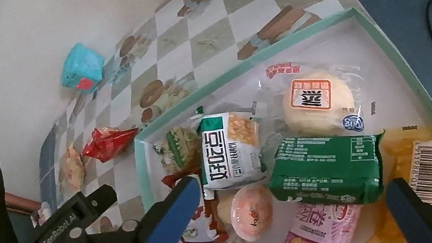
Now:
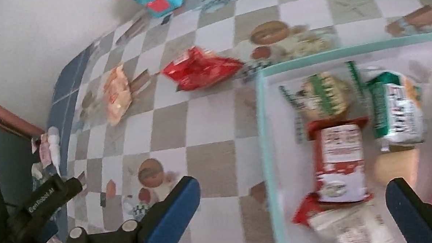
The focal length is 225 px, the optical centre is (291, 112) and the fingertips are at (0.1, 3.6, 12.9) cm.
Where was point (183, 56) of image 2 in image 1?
[91, 138]
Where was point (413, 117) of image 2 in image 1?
[238, 159]
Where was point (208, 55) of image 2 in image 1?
[105, 132]
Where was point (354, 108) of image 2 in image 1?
[197, 156]
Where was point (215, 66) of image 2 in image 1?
[107, 143]
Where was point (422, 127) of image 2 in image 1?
[254, 165]
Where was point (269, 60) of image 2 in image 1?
[151, 120]
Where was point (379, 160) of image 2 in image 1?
[218, 205]
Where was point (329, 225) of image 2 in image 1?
out of view
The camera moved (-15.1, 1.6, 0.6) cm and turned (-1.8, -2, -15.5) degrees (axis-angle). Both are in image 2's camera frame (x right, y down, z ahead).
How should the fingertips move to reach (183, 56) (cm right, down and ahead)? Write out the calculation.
In image 1: (91, 138)
Lens distortion: too large to triangulate
Estimated depth ≈ 22.0 cm
Right of the camera ≈ -11.8 cm
Down from the camera ≈ -6.2 cm
Offset = (right, down, depth) - fingertips = (-11.8, -6.2, 22.0) - (0.1, 3.6, 12.9) = (-11.9, -9.8, 9.1) cm
Between the fingers? no
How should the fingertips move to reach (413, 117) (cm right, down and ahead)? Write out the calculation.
In image 1: (238, 159)
Lens distortion: too large to triangulate
Estimated depth ≈ 17.4 cm
Right of the camera ≈ 10.6 cm
Down from the camera ≈ 0.4 cm
Offset = (right, down, depth) - fingertips = (10.6, 0.4, 17.4) - (0.1, 3.6, 12.9) = (10.5, -3.2, 4.5) cm
Between the fingers? no
